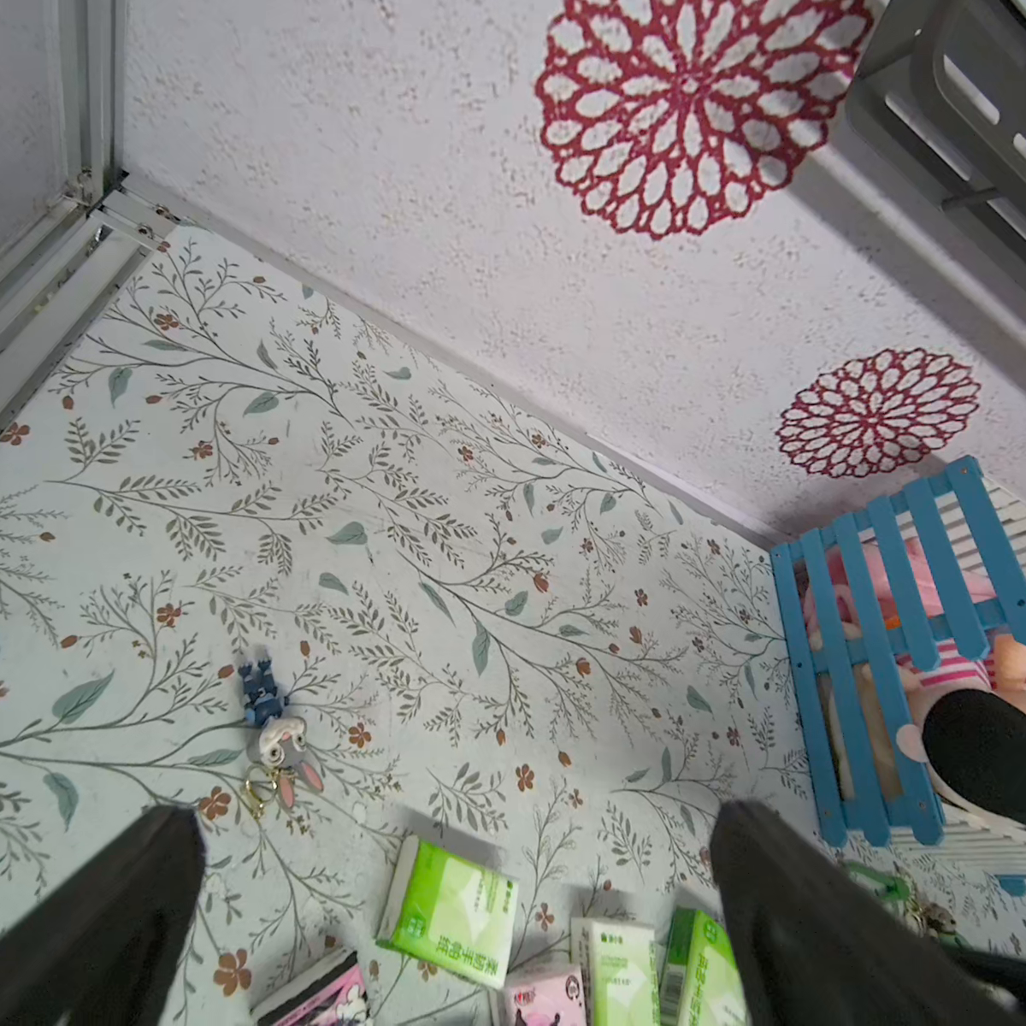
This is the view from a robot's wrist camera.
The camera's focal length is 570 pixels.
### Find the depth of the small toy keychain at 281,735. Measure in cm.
32.5 cm

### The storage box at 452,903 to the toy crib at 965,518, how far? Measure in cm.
53.9 cm

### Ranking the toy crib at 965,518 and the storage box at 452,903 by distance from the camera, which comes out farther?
the toy crib

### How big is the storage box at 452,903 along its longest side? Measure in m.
0.077 m

